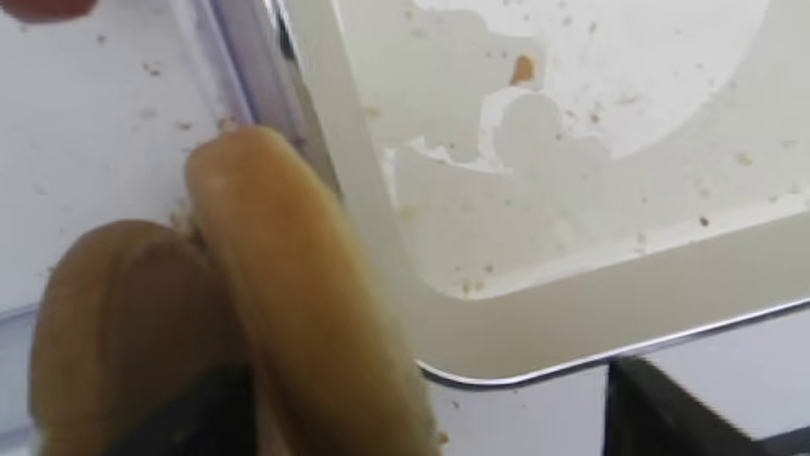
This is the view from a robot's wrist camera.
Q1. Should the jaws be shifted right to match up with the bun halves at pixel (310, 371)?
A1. nope

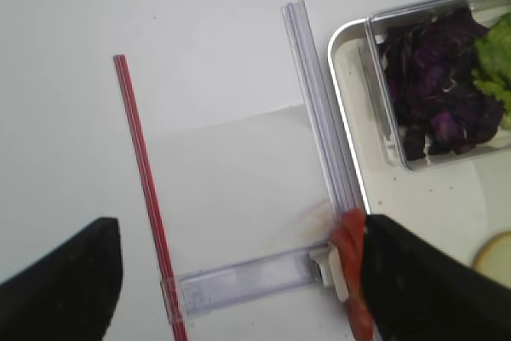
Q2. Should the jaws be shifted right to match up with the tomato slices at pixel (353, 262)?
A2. yep

